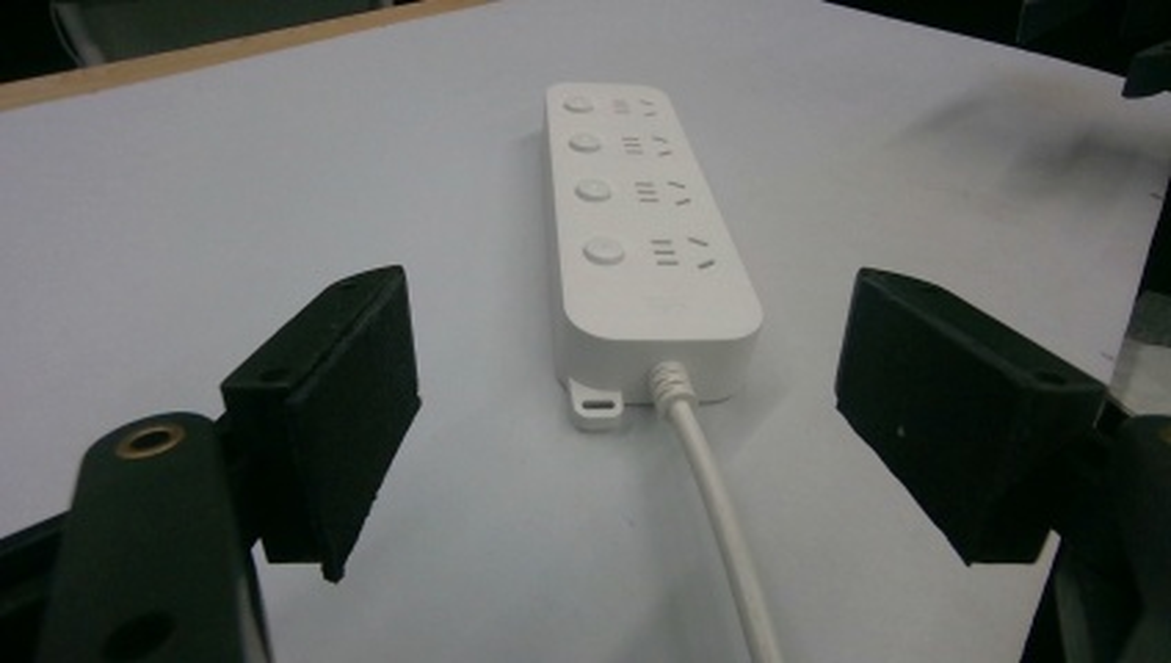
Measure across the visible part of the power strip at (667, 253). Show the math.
Real span ≈ 6.8 cm
Opposite edges: (555, 257), (735, 251)
Span in pixels = √((735 - 555)² + (257 - 251)²) = 180 px
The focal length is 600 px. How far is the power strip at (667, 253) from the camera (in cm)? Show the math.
Distance = focal length × real span / span in pixels = 600 × 6.8 / 180 = 22.7 cm
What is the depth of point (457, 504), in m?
0.176
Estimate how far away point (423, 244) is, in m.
0.270
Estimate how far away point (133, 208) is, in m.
0.279
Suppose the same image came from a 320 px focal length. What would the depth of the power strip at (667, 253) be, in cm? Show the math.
Distance = focal length × real span / span in pixels = 320 × 6.8 / 180 = 12.1 cm
